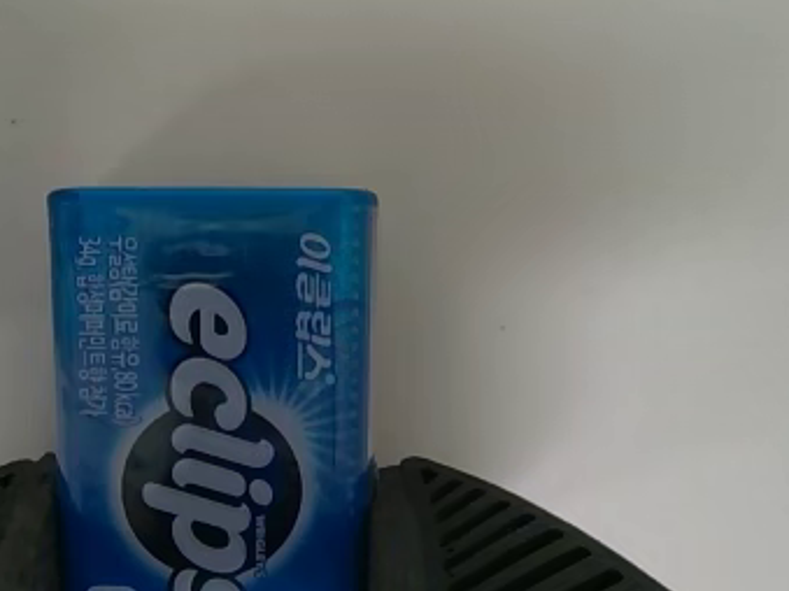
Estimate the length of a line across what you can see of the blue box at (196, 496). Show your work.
Actual size ≈ 3.5 cm
Endpoints: (61, 496), (368, 496)
Apparent size = 368 − 61 = 307 px
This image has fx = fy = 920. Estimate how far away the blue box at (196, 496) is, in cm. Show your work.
Distance from the camera = focal length × actual size ÷ apparent size = 920 × 3.5 ÷ 307 = 10.5 cm
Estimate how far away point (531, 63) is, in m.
0.12
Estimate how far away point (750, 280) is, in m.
0.13
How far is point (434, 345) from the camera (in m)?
0.13
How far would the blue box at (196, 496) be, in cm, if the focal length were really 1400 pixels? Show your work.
Distance from the camera = focal length × actual size ÷ apparent size = 1400 × 3.5 ÷ 307 = 16.0 cm
